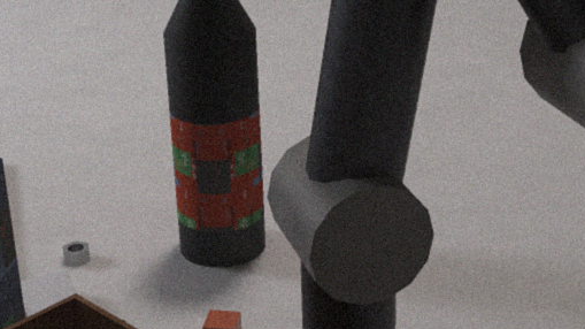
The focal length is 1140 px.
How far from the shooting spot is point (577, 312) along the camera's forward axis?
104.3 cm

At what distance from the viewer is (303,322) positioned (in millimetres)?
879

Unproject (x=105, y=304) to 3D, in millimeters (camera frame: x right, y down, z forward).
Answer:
(-177, 132, 1079)

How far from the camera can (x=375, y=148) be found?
2.595 feet

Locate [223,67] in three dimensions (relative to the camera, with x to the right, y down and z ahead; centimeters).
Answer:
(-6.4, -8.9, 104.6)

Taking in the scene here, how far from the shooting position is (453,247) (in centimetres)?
115.6

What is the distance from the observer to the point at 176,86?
3.500 feet

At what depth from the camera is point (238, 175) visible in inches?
43.22

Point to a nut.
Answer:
[76, 253]

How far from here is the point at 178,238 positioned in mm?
1191

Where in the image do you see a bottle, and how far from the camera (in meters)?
(215, 119), 1.066 meters

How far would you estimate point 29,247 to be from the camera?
1.182 metres

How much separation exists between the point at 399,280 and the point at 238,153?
308 mm
